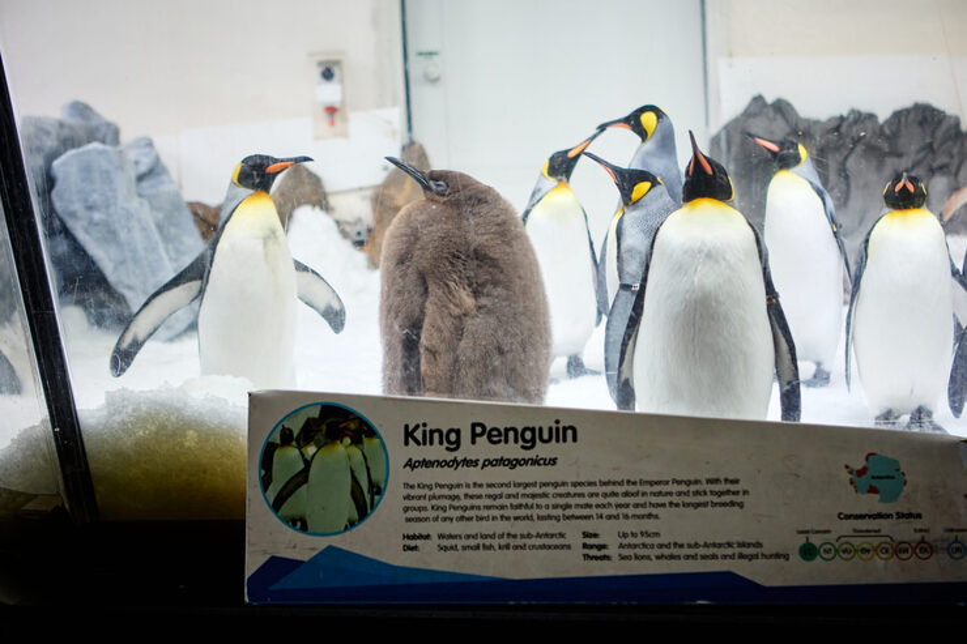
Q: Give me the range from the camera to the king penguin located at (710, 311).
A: 8.9 ft
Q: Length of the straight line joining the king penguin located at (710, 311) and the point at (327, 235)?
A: 3.0 ft
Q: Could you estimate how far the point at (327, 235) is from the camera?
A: 9.2 ft
